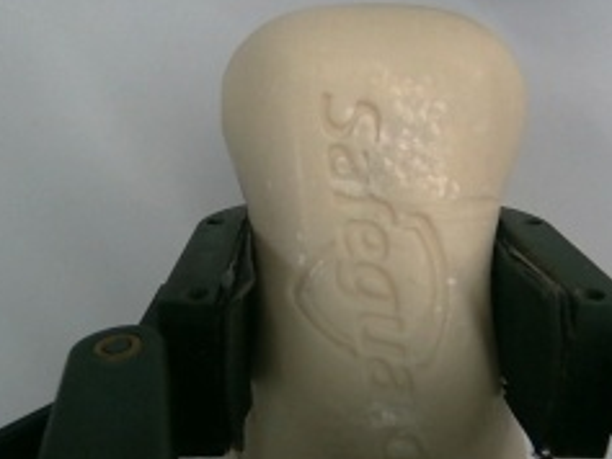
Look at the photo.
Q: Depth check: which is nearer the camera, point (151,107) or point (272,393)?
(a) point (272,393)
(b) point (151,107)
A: a
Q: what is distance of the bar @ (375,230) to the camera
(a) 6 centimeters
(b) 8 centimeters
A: b
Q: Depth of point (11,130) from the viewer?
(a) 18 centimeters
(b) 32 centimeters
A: a
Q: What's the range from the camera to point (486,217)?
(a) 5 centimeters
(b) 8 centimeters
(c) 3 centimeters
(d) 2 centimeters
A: b
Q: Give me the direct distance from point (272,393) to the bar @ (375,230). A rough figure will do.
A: 3 centimeters.
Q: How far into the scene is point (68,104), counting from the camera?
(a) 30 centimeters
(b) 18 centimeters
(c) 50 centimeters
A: b
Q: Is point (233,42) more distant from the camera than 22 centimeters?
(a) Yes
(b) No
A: b
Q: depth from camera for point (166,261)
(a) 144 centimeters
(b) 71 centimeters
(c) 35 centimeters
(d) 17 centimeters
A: d
